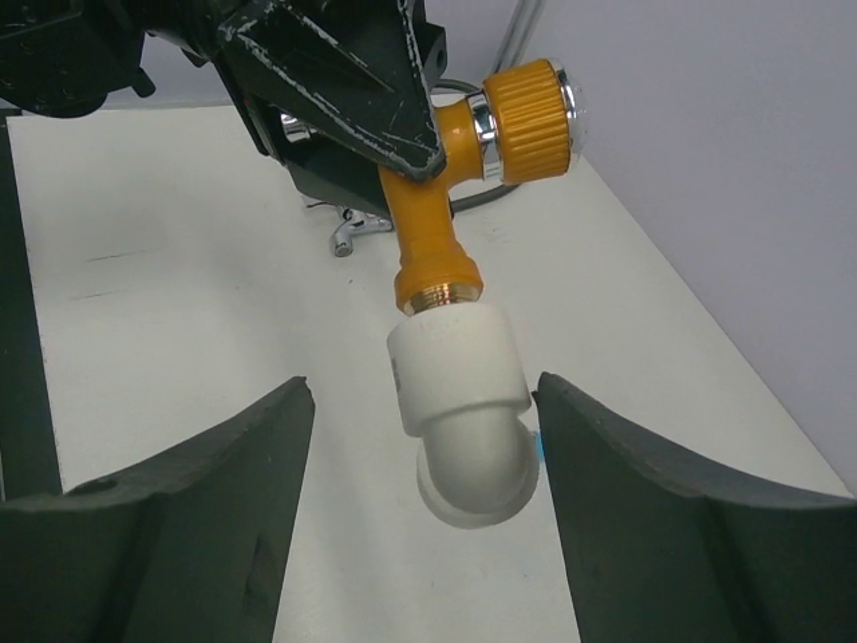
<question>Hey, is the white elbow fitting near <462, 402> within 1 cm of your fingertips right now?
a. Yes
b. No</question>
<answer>b</answer>
